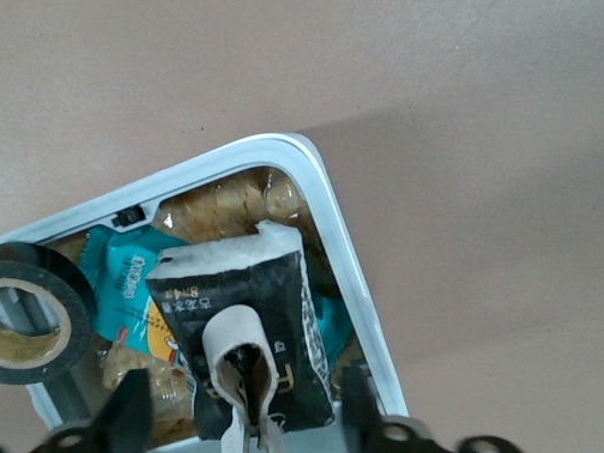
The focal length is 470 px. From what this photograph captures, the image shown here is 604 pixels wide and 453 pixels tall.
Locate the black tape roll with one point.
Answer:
(10, 313)

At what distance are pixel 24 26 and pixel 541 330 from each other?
367 mm

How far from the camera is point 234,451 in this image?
16.7 centimetres

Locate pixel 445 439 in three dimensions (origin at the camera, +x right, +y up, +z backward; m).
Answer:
(0.095, -0.141, -0.314)

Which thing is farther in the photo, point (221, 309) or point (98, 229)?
point (98, 229)

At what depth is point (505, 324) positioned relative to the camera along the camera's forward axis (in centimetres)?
29.7

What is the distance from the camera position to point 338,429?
0.23 metres

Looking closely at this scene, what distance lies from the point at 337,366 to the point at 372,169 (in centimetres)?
11.4

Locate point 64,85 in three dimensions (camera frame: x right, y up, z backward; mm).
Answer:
(-145, 86, -272)

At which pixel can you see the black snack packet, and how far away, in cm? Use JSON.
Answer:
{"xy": [197, 296], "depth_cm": 17.9}

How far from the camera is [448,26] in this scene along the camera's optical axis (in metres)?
0.26

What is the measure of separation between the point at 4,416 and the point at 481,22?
0.41 m

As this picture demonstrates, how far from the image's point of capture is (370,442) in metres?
0.11

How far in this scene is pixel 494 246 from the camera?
0.28 m

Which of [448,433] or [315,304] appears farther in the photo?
[448,433]

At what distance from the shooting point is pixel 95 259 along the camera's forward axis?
21.6cm

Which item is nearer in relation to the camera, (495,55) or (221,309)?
(221,309)

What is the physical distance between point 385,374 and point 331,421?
0.03 meters

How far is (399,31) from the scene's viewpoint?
25.7cm
